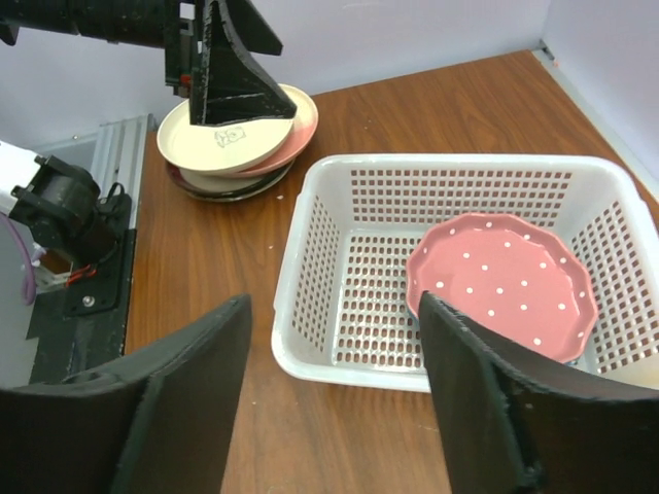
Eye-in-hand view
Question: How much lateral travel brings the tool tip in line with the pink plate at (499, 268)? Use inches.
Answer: Right by 7.2 in

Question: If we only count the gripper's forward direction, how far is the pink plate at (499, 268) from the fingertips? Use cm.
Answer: 19.6 cm

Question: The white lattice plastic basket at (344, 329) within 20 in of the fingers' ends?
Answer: Yes

